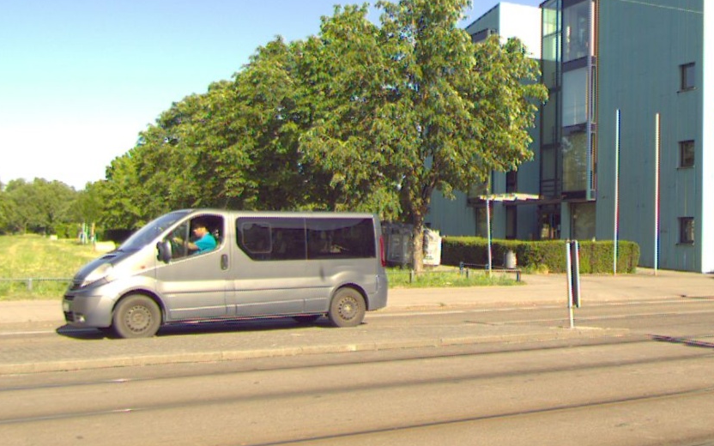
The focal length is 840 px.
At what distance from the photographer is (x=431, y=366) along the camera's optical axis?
350 inches

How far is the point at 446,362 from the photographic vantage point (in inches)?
360

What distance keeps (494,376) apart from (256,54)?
111 feet

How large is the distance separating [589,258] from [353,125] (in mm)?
11288

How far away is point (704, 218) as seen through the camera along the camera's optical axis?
35.2 m

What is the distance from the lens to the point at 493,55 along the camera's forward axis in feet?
89.8

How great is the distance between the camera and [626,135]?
39.1m

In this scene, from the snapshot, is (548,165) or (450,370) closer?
(450,370)

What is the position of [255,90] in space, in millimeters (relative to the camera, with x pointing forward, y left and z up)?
(40822, 4786, 6086)

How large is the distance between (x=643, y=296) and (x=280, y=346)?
13149mm

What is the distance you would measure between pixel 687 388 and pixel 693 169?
29813 millimetres

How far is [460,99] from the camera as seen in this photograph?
979 inches

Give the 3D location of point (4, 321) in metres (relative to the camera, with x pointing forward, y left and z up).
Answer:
(14.99, 6.04, -1.63)

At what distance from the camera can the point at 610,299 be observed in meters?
19.5

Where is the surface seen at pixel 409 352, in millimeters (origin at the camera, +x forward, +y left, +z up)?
(9999, -643, -1469)

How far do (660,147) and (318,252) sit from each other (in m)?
27.3

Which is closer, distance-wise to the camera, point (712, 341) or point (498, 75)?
point (712, 341)

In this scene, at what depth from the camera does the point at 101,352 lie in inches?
368

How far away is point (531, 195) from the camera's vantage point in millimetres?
46265

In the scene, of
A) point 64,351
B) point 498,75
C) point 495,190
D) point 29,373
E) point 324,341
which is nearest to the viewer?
point 29,373

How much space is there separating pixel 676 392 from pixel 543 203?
4082cm

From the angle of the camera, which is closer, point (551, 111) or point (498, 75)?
point (498, 75)

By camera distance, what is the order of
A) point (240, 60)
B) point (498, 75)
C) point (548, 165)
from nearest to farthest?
1. point (498, 75)
2. point (240, 60)
3. point (548, 165)
